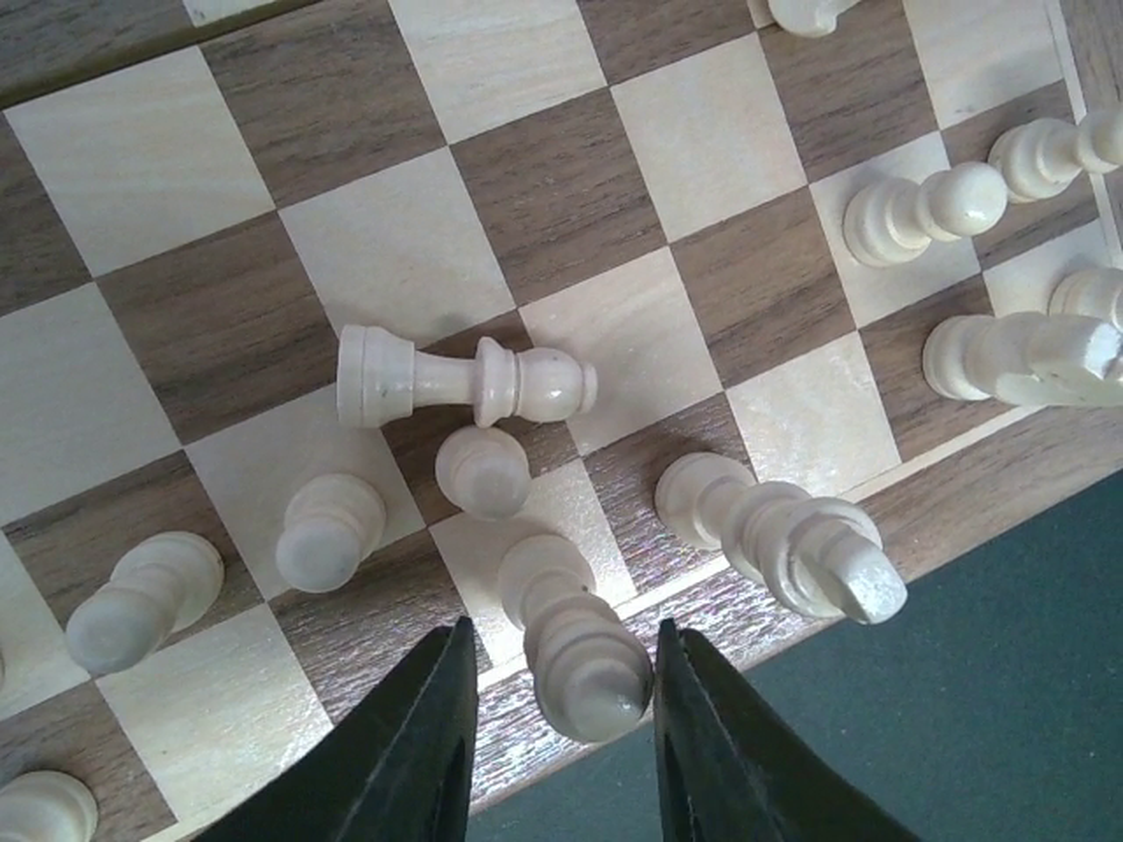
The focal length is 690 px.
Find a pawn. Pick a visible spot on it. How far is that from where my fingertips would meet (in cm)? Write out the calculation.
Where the fingertips would meet: at (568, 662), depth: about 9.6 cm
Pawn: at (895, 218), depth: about 12.2 cm
Ahead = object depth - fingertip depth = 12.2 - 9.6 = 2.6 cm
Right of the fingertips: about 5.9 cm
Down from the fingertips: about -7.0 cm
Straight-line distance = sqrt(ahead^2 + right^2 + down^2) = sqrt(2.6^2 + 5.9^2 + (-7.0)^2) = 9.5 cm
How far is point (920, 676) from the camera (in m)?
0.18
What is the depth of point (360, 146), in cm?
11.4
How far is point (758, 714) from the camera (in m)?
0.07
